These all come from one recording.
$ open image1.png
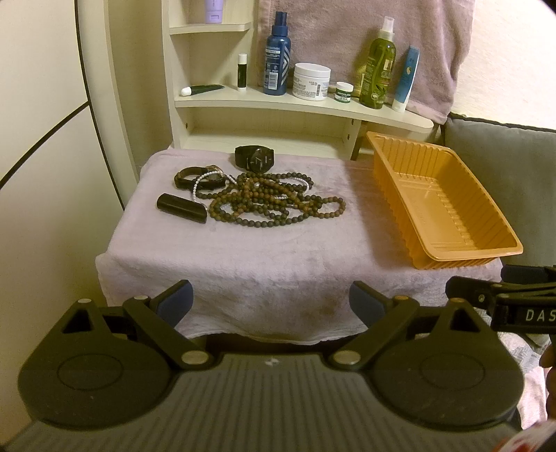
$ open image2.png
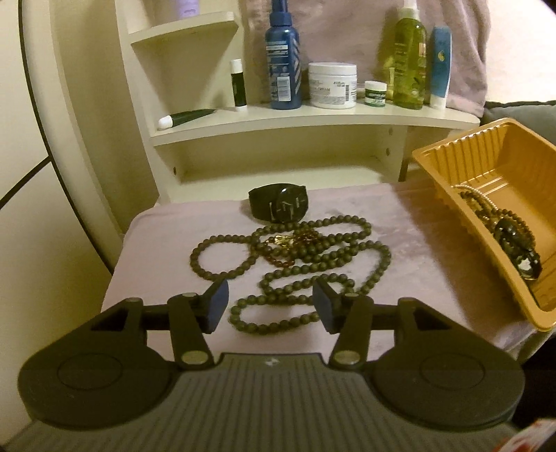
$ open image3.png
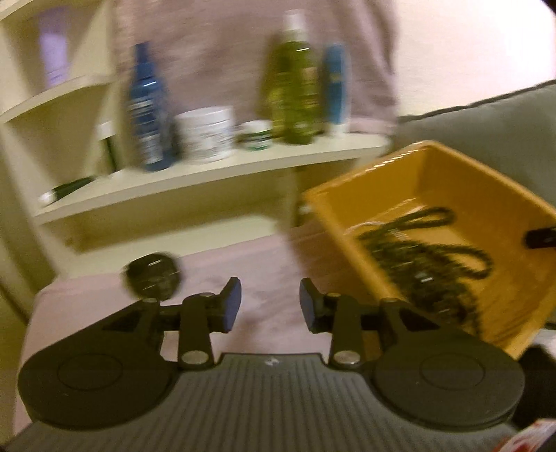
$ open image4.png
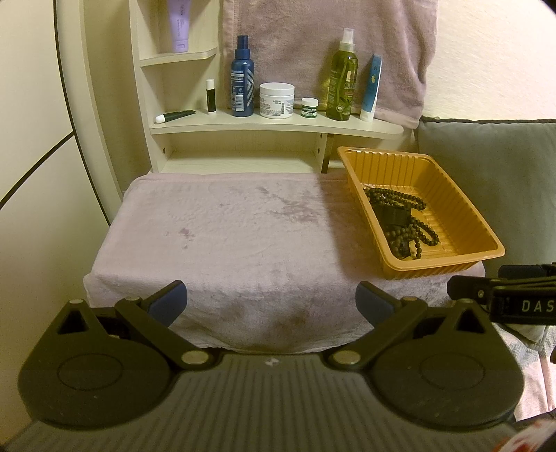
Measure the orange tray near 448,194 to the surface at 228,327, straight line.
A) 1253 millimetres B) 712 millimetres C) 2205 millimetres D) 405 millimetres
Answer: D) 405 millimetres
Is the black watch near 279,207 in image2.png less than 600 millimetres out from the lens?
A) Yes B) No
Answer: A) Yes
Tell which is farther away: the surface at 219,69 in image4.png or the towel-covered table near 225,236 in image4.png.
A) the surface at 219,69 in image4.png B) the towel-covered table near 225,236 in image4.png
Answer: A) the surface at 219,69 in image4.png
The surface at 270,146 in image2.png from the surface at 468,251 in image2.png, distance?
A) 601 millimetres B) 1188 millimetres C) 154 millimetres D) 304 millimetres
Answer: D) 304 millimetres
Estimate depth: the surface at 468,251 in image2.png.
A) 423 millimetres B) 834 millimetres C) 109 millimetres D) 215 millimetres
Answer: D) 215 millimetres
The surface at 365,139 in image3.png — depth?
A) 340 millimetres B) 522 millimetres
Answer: A) 340 millimetres
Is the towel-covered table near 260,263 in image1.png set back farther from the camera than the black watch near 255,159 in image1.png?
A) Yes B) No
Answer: B) No
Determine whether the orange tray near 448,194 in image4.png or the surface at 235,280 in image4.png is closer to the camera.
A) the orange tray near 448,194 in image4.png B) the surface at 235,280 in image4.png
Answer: B) the surface at 235,280 in image4.png
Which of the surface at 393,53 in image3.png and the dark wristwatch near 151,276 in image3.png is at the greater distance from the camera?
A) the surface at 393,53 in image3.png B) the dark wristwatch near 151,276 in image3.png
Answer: A) the surface at 393,53 in image3.png
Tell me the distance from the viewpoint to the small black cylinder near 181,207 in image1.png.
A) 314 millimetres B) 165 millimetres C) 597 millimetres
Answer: A) 314 millimetres
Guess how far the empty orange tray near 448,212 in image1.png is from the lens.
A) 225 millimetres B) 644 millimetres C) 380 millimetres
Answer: C) 380 millimetres
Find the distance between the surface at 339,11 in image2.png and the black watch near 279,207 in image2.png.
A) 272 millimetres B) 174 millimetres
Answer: A) 272 millimetres
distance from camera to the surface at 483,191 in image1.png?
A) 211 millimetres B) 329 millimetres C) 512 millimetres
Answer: B) 329 millimetres
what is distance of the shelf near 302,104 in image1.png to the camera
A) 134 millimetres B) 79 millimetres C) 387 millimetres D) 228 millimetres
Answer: C) 387 millimetres
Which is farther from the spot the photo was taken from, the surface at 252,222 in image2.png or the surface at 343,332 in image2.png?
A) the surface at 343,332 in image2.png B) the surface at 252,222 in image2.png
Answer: B) the surface at 252,222 in image2.png
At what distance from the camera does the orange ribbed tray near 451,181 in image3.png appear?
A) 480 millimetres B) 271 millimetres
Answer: B) 271 millimetres
